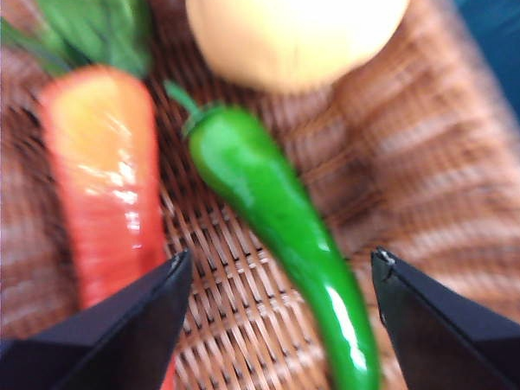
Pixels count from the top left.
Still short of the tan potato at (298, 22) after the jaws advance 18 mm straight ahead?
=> yes
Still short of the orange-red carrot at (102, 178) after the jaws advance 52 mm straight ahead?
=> no
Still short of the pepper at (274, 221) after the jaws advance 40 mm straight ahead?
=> no
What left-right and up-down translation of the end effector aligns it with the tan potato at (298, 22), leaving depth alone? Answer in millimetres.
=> 5 right; 76 up
